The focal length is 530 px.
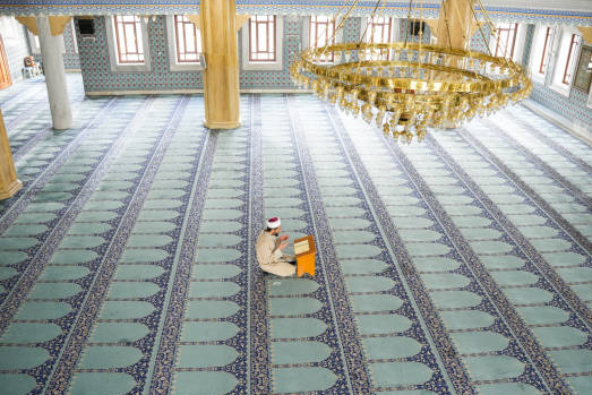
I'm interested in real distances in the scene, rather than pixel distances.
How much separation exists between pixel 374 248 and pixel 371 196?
1.34 meters

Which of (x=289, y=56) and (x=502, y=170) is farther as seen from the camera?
(x=289, y=56)

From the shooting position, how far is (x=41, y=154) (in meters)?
8.11

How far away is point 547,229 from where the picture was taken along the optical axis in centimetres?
601

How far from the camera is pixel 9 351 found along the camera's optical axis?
13.2 ft

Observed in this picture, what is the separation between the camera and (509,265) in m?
5.29

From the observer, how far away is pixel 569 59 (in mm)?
10289

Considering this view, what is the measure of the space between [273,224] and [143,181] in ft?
9.68

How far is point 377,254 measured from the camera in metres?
5.46

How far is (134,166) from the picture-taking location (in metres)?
7.66

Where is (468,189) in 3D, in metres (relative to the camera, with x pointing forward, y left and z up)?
(7.03, -2.28, 0.10)

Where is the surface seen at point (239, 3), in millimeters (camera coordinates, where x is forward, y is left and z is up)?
(8632, 919, 3140)

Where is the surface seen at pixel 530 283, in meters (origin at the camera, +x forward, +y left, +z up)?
(4.99, -2.21, -0.81)

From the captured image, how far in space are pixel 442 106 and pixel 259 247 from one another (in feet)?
7.34

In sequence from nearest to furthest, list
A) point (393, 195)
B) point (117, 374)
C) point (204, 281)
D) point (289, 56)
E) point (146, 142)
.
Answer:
point (117, 374) → point (204, 281) → point (393, 195) → point (146, 142) → point (289, 56)

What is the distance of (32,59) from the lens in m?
13.5

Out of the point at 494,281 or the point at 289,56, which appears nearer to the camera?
the point at 494,281

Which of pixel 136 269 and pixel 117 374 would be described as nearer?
pixel 117 374

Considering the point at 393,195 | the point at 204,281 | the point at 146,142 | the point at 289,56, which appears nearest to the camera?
the point at 204,281

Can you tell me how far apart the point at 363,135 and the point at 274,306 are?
5167 millimetres

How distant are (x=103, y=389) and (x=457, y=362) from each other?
2.59 meters

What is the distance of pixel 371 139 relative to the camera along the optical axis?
352 inches

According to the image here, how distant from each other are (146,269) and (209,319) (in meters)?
1.06
